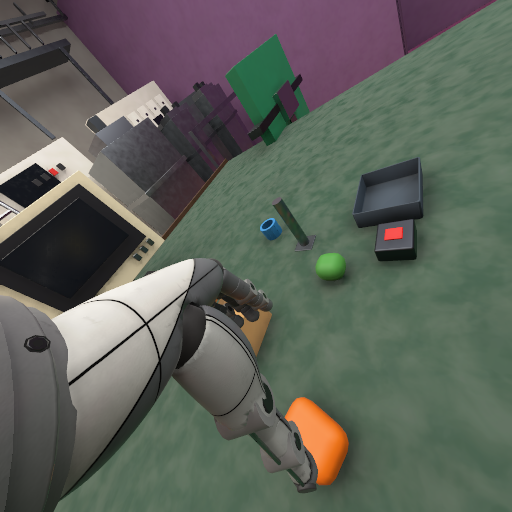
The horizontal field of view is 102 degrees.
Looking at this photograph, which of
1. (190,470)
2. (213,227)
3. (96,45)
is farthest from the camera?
(96,45)

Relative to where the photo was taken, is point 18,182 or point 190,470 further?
point 18,182

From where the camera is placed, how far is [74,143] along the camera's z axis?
3.787 metres

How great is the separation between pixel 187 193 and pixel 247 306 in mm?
2381

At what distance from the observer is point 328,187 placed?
0.668 meters

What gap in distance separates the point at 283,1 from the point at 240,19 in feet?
2.064

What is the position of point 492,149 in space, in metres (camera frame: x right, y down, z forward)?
(0.467, -0.210, 0.412)

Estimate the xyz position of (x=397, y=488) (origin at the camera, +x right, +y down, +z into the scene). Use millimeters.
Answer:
(151, 248, 222)

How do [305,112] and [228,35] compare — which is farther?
[228,35]

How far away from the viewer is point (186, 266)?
106 millimetres

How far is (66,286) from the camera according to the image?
663 mm

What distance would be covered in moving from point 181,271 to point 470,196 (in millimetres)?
520

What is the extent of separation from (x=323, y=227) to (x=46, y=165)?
2.865 metres

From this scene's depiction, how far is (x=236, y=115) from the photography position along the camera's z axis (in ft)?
9.860

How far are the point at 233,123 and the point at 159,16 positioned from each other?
2.298 meters

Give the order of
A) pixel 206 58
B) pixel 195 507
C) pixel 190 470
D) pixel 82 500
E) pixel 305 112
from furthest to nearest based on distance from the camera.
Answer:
1. pixel 206 58
2. pixel 305 112
3. pixel 82 500
4. pixel 190 470
5. pixel 195 507

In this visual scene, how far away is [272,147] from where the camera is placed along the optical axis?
1.346 meters

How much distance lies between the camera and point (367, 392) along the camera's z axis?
287mm

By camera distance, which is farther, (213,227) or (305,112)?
(305,112)

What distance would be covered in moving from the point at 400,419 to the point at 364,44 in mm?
3890

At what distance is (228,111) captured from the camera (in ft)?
8.867

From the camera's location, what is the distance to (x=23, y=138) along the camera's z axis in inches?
130.97

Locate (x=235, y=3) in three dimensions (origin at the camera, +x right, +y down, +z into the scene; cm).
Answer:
(-27.2, -335.3, 276.8)
